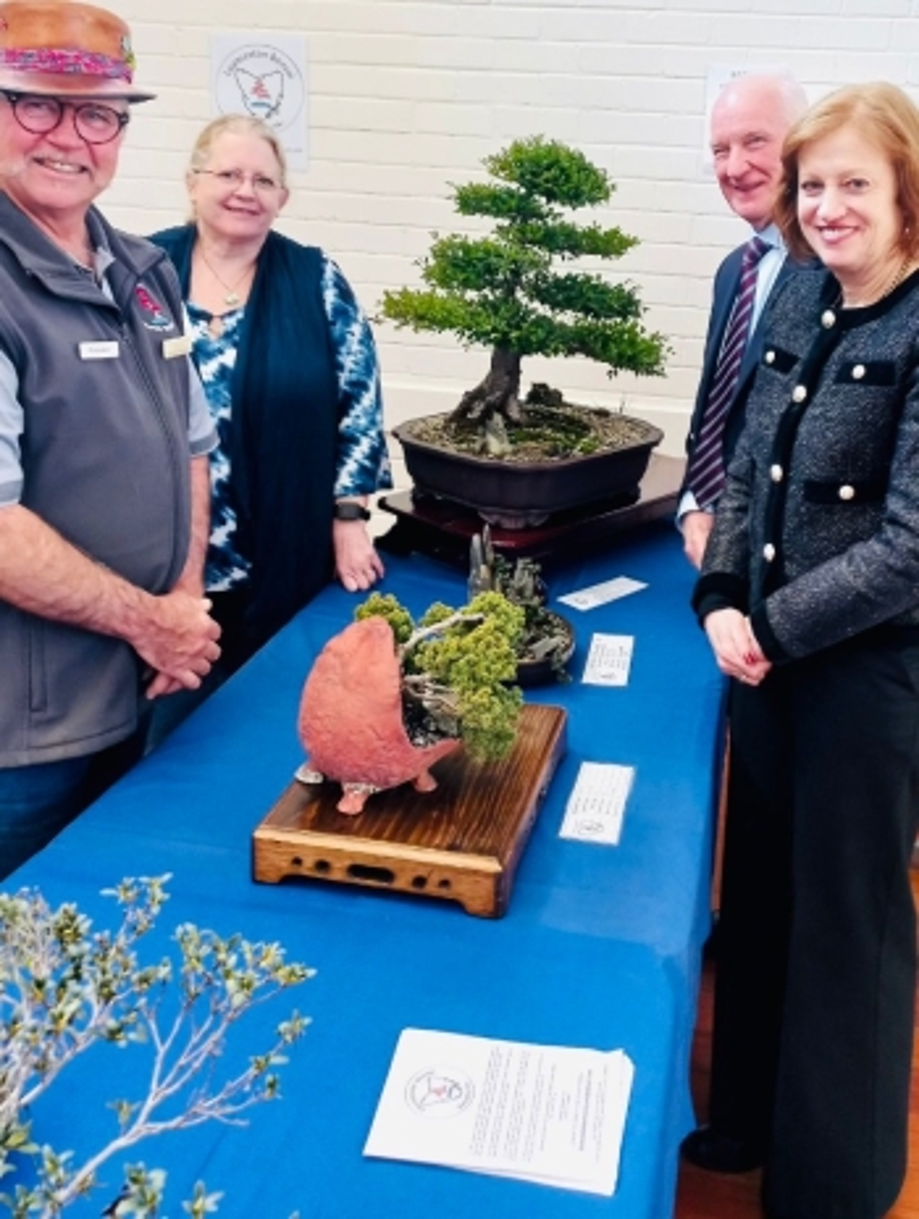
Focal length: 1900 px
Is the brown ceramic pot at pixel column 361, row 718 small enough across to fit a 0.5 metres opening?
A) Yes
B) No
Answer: A
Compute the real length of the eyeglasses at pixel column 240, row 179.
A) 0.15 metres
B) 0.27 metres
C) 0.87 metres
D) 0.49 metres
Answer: A
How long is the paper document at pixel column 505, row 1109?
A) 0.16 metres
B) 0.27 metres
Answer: B
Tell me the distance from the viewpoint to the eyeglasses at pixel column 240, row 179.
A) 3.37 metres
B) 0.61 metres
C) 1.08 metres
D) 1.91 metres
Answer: A
